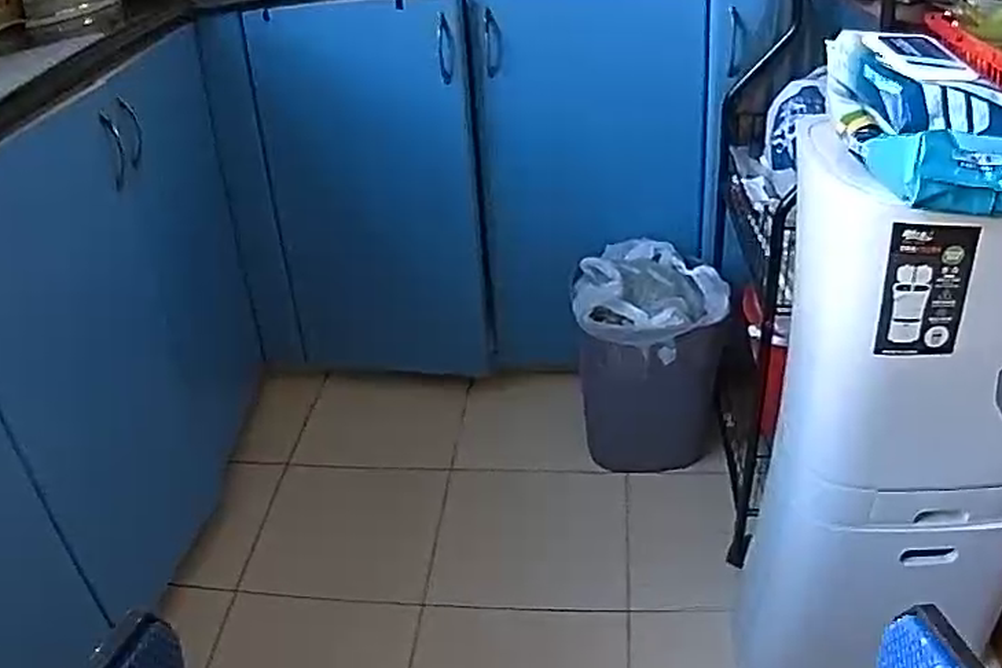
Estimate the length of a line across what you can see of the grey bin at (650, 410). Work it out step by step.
Actual size ≈ 20.5 cm
Edges: (583, 402), (712, 393)
Apparent size = √((712 − 583)² + (402 − 393)²) = 129 px
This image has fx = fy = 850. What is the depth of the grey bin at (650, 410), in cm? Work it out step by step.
Depth = focal length × actual size ÷ apparent size = 850 × 20.5 ÷ 129 = 135.1 cm
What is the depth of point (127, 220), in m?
1.061
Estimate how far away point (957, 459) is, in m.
0.784
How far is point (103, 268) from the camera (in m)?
1.009
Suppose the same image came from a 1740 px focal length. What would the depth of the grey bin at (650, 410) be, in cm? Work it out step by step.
Depth = focal length × actual size ÷ apparent size = 1740 × 20.5 ÷ 129 = 276.5 cm
